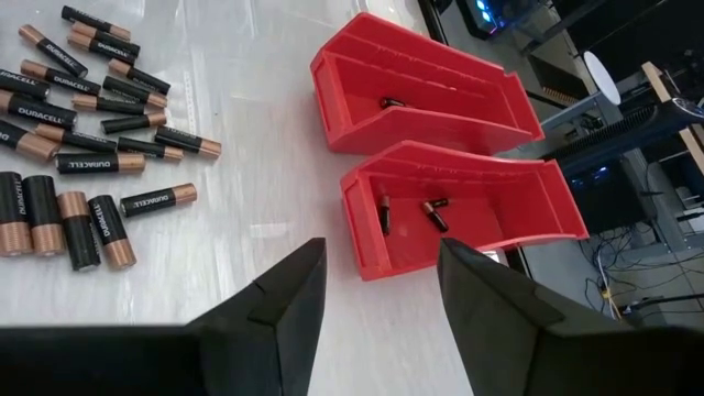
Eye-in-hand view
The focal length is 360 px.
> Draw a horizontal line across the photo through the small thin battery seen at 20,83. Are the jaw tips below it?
Yes.
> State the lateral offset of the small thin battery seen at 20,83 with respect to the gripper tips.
That's 223 mm left.
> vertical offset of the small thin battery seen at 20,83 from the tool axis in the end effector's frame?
Move the gripper 44 mm up.
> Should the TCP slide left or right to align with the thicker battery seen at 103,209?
Easy: left.
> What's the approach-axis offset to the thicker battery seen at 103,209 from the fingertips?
112 mm in the pointing direction.
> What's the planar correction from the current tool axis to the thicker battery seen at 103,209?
You'd move 169 mm left and 32 mm down.
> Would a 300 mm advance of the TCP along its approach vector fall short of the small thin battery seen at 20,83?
no
